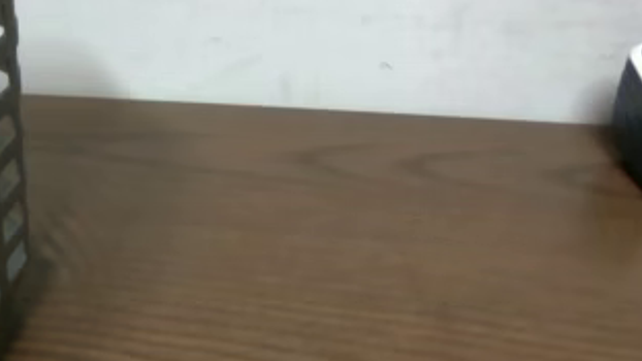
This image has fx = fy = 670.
Question: Give me the range from the camera to pixel column 186, row 277. Answer in m. Use a full sentence.
Answer: Pixel column 186, row 277 lies at roughly 0.394 metres from the camera.

Question: For this image, determine the depth of pixel column 616, row 104. Answer in m. Use a full sentence.
Answer: The photo places pixel column 616, row 104 at a depth of 0.560 metres.

Question: how far between pixel column 250, row 77 and pixel column 54, row 141
Answer in m. Use a full sentence.
Answer: The estimated distance from pixel column 54, row 141 to pixel column 250, row 77 is 0.179 metres.

Question: Tell me if pixel column 560, row 19 is farther away than pixel column 331, row 283.
Answer: Yes

Question: Find the real distance, not the image one, between pixel column 616, row 104 and pixel column 261, row 145. Answer in m. Use a full sentence.
Answer: The direct distance between pixel column 616, row 104 and pixel column 261, row 145 works out to 0.287 metres.

Question: From pixel column 560, row 19, how far is pixel column 186, row 277? Answer in m. Use a full sentence.
Answer: A straight line from pixel column 560, row 19 to pixel column 186, row 277 would be 0.377 metres long.

